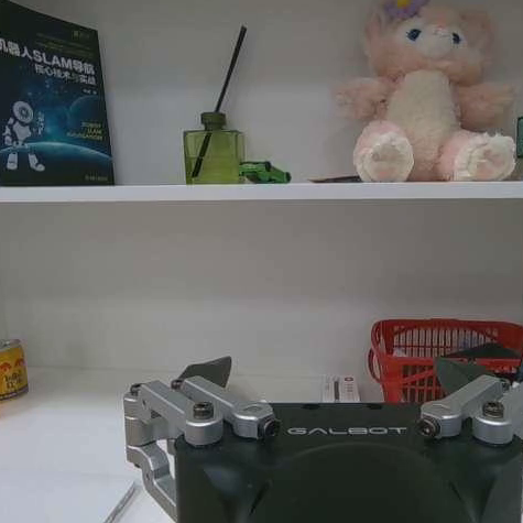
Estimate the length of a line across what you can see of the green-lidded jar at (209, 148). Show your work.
Physical size ≈ 9.7 cm
Edge pixels: (184, 148), (243, 148)
Apparent size = 243 - 184 = 59 px
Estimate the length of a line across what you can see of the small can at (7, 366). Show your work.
Physical size ≈ 9.4 cm
Edge pixels: (3, 340), (12, 397)
Apparent size = √((12 - 3)² + (397 - 340)²) = 58 px
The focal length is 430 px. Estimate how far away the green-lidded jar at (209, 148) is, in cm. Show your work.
Depth = focal length × physical size / apparent size = 430 × 9.7 / 59 = 70.7 cm
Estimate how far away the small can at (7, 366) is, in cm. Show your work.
Depth = focal length × physical size / apparent size = 430 × 9.4 / 58 = 69.7 cm
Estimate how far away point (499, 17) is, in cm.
65.2
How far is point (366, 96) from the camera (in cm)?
59.3
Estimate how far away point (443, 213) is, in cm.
71.6
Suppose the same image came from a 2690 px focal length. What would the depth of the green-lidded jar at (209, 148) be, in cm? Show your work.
Depth = focal length × physical size / apparent size = 2690 × 9.7 / 59 = 442.3 cm
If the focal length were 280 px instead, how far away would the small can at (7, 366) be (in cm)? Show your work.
Depth = focal length × physical size / apparent size = 280 × 9.4 / 58 = 45.4 cm
